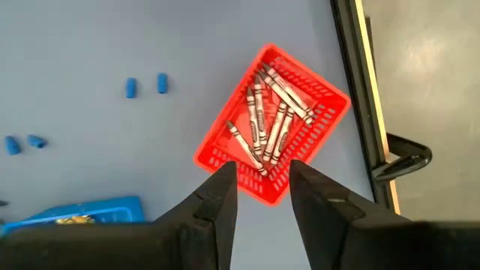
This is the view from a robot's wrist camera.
Question: If we want the gripper closer to the silver-grey crayon at pixel x=272, y=72, do we nudge it right or left?
a: right
b: left
Answer: a

Question: Which vertical direction in image space decreases the gripper's distance from the silver-grey crayon at pixel x=272, y=72?
a: up
b: down
Answer: a

Question: Which way along the left-right axis of the frame is the red basket at pixel x=219, y=150 from the hand?
a: left
b: right
Answer: a

